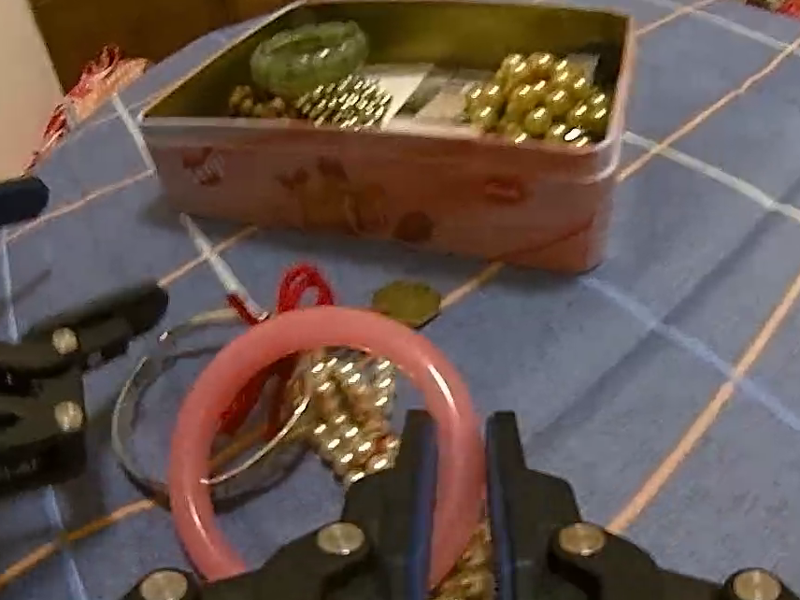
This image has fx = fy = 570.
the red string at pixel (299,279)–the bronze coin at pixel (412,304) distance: 1.5 in
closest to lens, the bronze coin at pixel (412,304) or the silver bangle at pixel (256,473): the silver bangle
